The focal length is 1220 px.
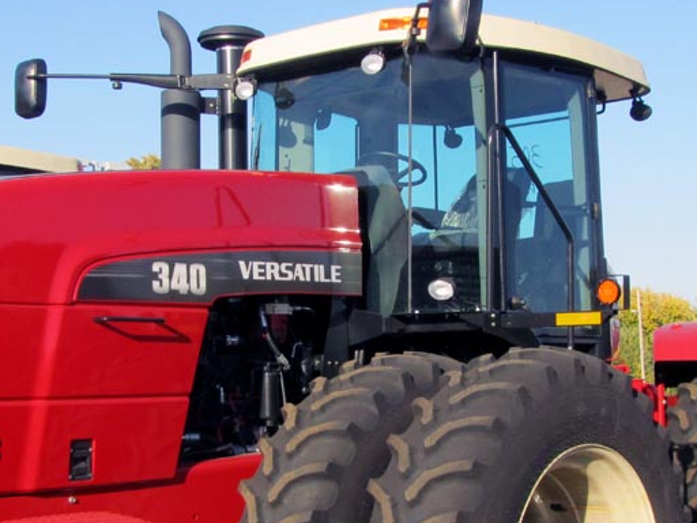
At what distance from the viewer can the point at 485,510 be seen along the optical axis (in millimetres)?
3583

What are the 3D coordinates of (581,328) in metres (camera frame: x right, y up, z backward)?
(1.01, -0.29, -5.25)

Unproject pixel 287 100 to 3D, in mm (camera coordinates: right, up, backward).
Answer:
(-257, 682, -5219)

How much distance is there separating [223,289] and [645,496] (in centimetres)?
164

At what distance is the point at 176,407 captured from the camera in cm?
401

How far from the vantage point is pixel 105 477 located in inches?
150

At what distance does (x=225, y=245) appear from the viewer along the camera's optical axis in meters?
4.19

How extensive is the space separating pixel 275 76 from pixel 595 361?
1937mm

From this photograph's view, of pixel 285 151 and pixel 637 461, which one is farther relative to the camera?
pixel 285 151

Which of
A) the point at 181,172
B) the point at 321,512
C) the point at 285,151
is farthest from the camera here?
the point at 285,151

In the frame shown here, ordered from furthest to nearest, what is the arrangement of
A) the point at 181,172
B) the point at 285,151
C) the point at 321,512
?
the point at 285,151 > the point at 181,172 > the point at 321,512

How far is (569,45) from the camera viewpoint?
524 cm

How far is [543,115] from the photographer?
5.25m

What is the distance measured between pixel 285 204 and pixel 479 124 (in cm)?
94

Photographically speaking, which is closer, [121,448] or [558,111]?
[121,448]

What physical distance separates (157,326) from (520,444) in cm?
124

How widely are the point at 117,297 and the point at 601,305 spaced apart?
2350 millimetres

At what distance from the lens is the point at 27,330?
12.1 ft

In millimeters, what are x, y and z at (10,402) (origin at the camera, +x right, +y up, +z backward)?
(-1018, -424, -3645)

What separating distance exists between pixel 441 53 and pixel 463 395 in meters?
1.50

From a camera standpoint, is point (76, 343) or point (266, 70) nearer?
point (76, 343)

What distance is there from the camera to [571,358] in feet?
13.5

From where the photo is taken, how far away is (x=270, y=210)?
436 centimetres
